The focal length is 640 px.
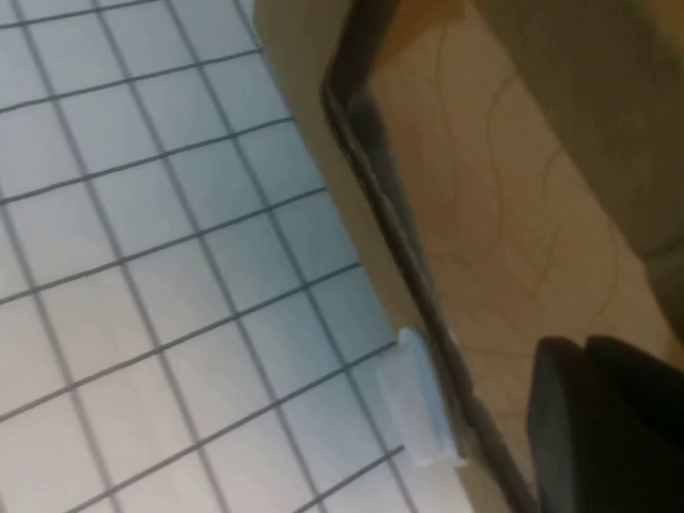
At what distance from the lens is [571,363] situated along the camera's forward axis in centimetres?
9.7

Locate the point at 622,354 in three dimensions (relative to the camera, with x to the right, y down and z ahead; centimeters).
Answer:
(4.6, 1.4, 10.4)

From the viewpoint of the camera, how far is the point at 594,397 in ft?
0.278

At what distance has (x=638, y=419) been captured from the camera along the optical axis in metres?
0.078

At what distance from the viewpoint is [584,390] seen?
87mm

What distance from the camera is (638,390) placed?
9.0 centimetres

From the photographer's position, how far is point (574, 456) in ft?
0.214

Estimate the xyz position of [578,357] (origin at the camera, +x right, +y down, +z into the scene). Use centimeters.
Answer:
(3.8, 1.5, 10.0)

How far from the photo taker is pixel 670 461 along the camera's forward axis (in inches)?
2.51

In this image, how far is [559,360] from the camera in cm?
10.0
